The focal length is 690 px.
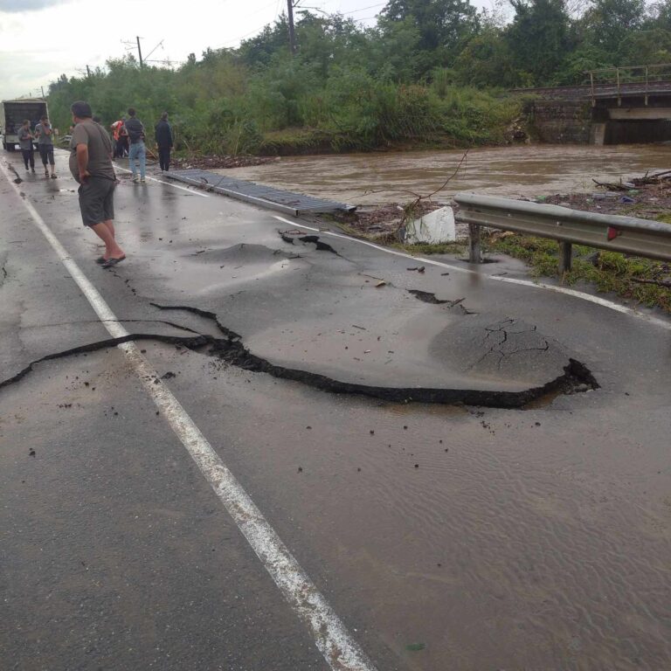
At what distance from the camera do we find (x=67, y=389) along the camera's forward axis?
5137 mm

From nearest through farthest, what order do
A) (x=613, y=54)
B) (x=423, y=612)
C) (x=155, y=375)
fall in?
(x=423, y=612) → (x=155, y=375) → (x=613, y=54)

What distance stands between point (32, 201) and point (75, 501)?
14889 millimetres

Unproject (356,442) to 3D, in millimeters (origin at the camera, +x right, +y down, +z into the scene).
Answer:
(124, 646, 4184)

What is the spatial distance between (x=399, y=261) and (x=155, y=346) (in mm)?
4011

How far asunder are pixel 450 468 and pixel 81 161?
696 cm

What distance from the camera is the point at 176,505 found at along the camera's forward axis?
3.59 metres

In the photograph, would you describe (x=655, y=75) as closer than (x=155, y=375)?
No

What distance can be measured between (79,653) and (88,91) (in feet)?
227

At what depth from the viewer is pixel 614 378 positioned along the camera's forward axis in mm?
4957

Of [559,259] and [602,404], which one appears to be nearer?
[602,404]

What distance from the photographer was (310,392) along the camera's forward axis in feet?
16.2

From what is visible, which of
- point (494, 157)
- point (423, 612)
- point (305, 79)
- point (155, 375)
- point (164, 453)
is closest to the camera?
point (423, 612)

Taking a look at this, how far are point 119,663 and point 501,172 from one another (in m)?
22.6

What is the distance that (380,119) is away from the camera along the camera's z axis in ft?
118

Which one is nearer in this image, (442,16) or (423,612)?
(423,612)

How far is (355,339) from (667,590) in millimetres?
3424

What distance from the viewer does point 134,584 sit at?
118 inches

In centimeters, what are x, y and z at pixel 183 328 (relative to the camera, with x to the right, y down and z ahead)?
(-140, -7, 637)

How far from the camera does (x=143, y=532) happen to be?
3367mm

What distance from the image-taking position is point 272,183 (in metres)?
21.7

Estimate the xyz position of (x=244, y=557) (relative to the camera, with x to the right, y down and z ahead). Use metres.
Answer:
(-0.42, 1.01, 3.15)

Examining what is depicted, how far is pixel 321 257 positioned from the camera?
369 inches
